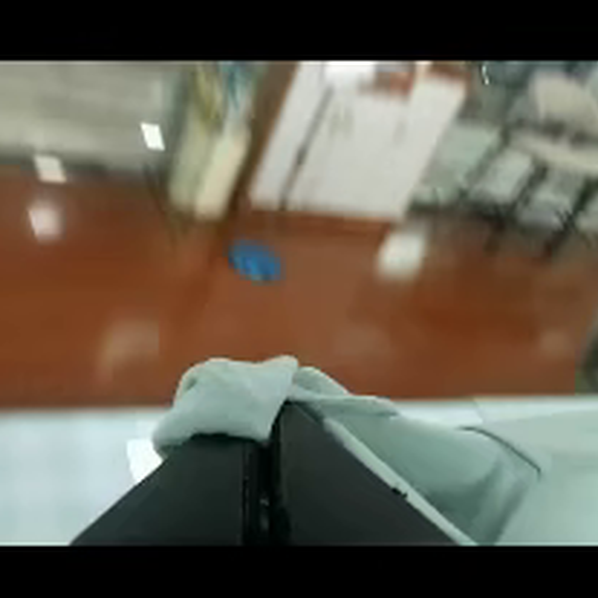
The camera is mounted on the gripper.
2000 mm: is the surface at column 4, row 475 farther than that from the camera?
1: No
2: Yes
1
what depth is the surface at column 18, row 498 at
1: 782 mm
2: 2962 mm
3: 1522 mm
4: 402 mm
1
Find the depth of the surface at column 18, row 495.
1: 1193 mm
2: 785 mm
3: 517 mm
2
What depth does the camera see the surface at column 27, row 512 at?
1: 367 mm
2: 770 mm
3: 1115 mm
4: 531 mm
2
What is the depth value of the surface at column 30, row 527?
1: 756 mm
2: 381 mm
1
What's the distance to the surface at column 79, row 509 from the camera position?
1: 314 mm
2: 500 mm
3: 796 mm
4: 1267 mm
3
